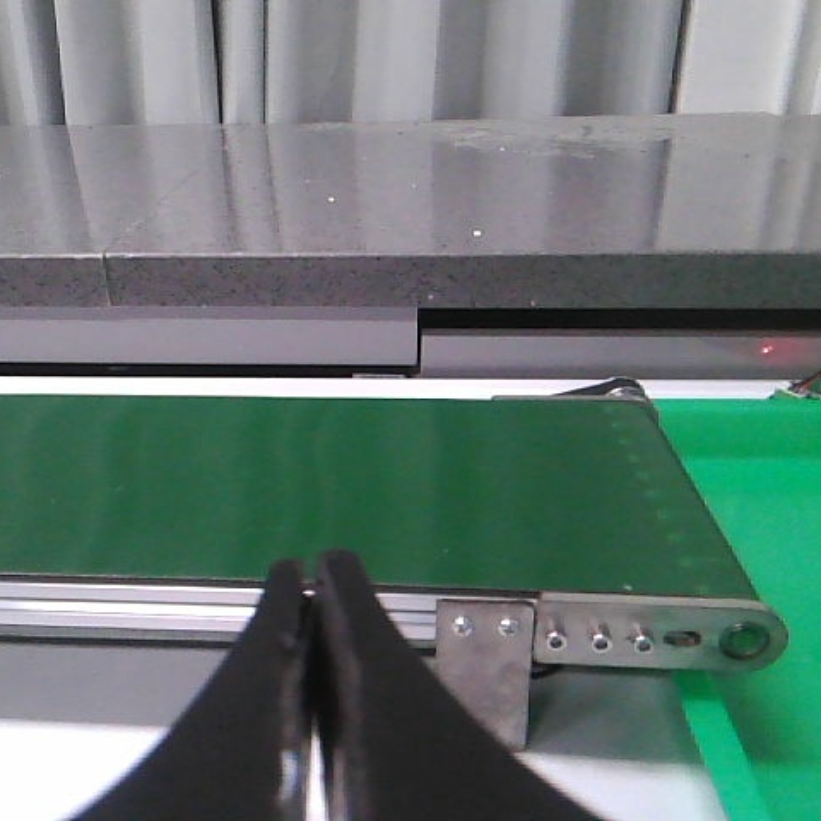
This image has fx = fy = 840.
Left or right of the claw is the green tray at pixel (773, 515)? Right
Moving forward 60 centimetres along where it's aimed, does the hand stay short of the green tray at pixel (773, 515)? Nope
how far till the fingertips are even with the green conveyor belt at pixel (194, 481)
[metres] 0.227 metres
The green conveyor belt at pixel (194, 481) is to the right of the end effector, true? Nope
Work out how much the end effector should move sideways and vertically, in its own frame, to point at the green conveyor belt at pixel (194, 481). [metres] Left: 0.053 metres, down: 0.093 metres
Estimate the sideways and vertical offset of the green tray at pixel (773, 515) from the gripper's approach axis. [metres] Right: 0.237 metres, down: 0.144 metres
